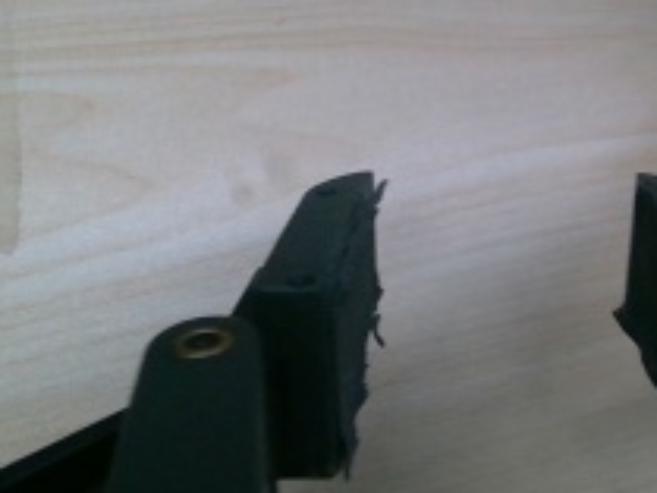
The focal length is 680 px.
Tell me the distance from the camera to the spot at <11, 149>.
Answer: 16.0 cm
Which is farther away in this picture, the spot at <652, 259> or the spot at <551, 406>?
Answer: the spot at <551, 406>
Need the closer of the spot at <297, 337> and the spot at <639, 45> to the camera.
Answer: the spot at <297, 337>
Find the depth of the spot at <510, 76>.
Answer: 16.8 cm
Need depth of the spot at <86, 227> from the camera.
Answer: 15.2 cm
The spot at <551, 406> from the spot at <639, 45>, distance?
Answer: 10.4 cm
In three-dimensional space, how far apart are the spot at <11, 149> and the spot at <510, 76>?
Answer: 11.6 cm
